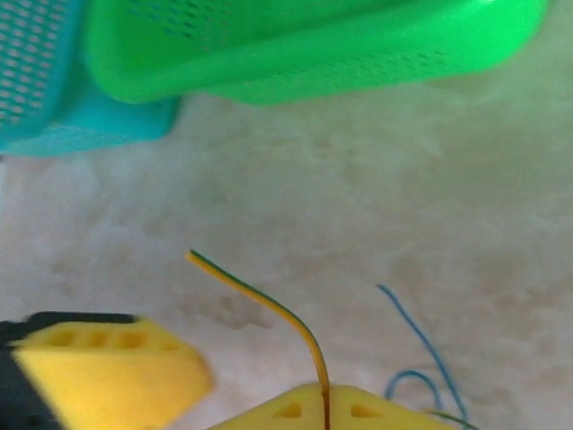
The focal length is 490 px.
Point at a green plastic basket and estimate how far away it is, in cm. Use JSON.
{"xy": [266, 11], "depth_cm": 33.6}
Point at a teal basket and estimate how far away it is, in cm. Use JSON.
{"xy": [9, 89], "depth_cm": 46.5}
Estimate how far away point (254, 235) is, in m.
0.31
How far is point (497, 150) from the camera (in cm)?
23.1
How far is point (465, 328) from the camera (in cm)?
22.3
